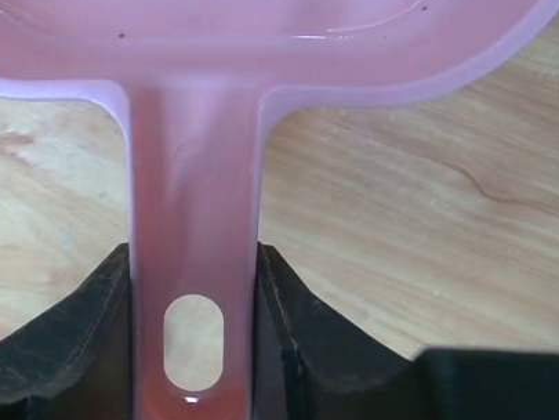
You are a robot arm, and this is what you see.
Work out how far the spot at <381, 73> is from the camera's viewpoint.
1. 5 inches
2. 3 inches
3. 1 inch
4. 8 inches
1
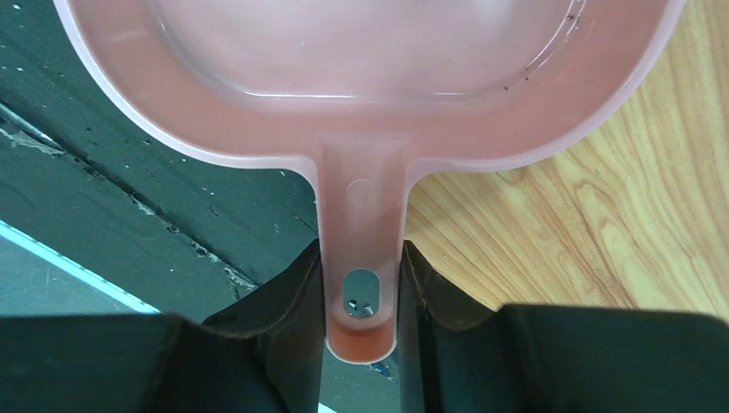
Work out how far the spot at <543, 230> is from the camera's viewpoint.
1. 6 inches
2. 12 inches
3. 25 inches
1
